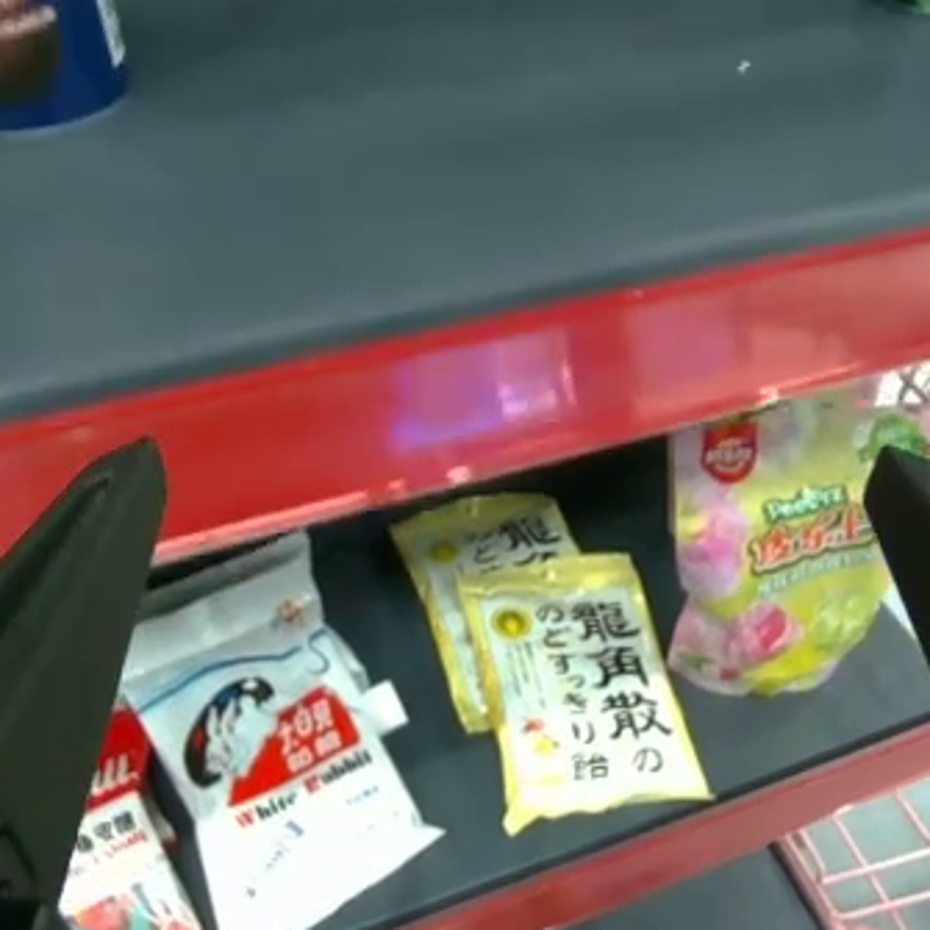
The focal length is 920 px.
[request] If you tore the picture into two strips with a vertical tear separating the can seen at (20,56) from the yellow lozenge packet seen at (595,737), which strip would the can seen at (20,56) be on, the left or right strip?
[reply] Left
[request] A box must be placed so both the yellow lozenge packet seen at (595,737) and the can seen at (20,56) are to its left in the image. Which one should it sit just beside, the yellow lozenge packet seen at (595,737) or the can seen at (20,56)?
[reply] The yellow lozenge packet
[request] Sweeping a ruler's edge bottom-to-top across the picture, which object does it meet first, the can seen at (20,56) or the yellow lozenge packet seen at (595,737)?
[reply] The yellow lozenge packet
